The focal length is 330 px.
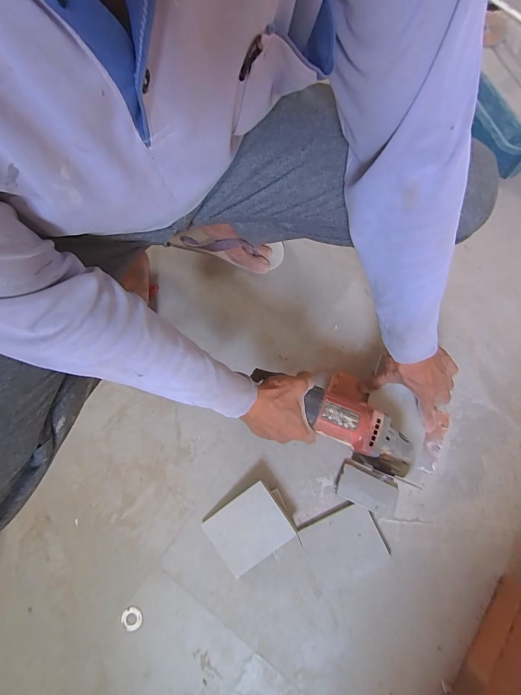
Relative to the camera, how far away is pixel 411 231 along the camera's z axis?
31.2 cm

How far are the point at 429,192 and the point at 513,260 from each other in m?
0.500

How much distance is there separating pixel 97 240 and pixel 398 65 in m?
0.321

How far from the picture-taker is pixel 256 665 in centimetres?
47.6

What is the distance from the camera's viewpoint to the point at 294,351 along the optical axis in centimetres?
59.8

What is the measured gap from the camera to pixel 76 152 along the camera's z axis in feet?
0.623

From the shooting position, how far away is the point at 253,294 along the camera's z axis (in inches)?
24.70

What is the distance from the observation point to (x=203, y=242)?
0.623 m

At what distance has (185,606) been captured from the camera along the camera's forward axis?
500 millimetres

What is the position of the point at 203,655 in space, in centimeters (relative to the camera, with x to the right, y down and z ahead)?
(-8.4, 44.9, 48.2)

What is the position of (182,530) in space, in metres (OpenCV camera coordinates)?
(-0.125, 0.294, 0.528)

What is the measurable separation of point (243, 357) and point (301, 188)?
1.016 feet

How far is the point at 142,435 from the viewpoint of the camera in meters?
0.565

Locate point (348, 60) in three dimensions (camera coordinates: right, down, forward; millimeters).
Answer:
(59, -191, 220)

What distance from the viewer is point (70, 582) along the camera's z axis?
19.81 inches

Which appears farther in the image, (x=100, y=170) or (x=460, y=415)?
(x=460, y=415)

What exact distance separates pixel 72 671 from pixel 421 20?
0.800m

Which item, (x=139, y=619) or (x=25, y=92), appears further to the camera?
(x=139, y=619)

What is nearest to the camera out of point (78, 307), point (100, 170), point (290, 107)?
point (100, 170)

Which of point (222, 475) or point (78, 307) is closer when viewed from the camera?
point (78, 307)

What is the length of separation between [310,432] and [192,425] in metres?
0.229

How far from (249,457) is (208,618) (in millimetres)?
238

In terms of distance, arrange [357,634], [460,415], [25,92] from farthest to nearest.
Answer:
[460,415], [357,634], [25,92]
